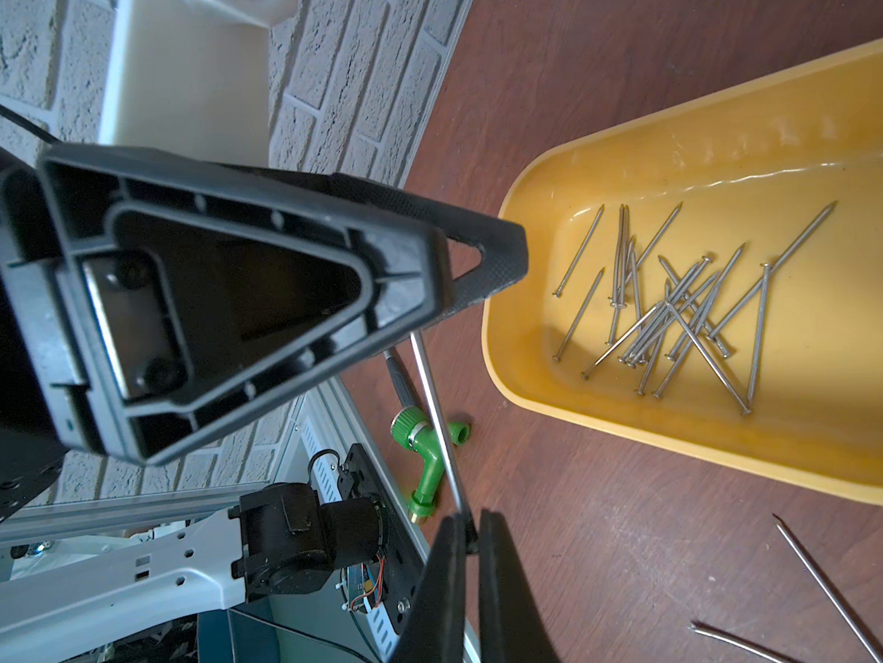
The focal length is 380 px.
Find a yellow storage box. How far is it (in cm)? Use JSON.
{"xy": [862, 436], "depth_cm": 17.8}
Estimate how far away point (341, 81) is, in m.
0.51
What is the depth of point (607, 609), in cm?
25.2
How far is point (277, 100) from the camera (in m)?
0.48
